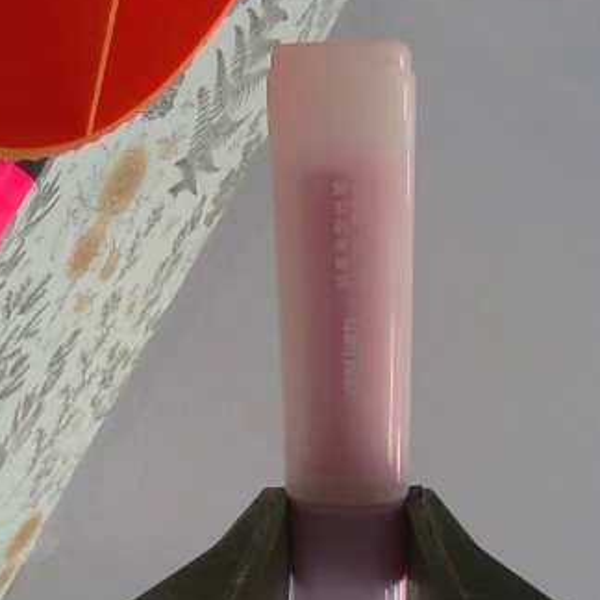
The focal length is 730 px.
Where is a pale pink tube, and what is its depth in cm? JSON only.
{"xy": [341, 97], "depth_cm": 11.0}
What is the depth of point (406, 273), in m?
0.122
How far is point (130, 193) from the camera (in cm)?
38.6
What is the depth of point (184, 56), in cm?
14.6
